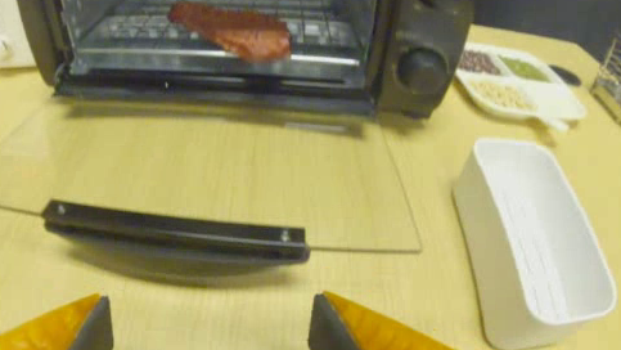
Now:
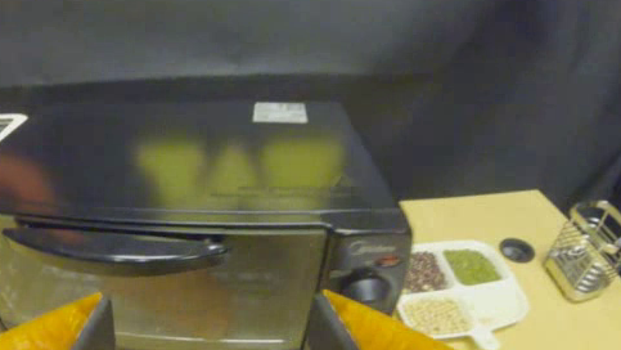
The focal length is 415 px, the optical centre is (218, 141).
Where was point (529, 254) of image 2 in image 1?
[576, 81]
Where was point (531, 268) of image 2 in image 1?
[580, 91]
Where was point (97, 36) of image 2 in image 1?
out of view
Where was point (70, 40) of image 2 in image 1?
out of view
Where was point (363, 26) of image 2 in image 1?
out of view
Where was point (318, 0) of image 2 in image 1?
out of view
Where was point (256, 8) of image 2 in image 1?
out of view
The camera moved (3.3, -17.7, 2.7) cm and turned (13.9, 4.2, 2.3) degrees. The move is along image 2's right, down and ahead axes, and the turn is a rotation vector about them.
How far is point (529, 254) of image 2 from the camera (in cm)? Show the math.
In image 1: (576, 81)
Lens distortion: too large to triangulate
Depth by eye ≈ 39.7 cm
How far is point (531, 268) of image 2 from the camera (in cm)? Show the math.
In image 1: (580, 91)
Lens distortion: too large to triangulate
Depth by eye ≈ 37.4 cm
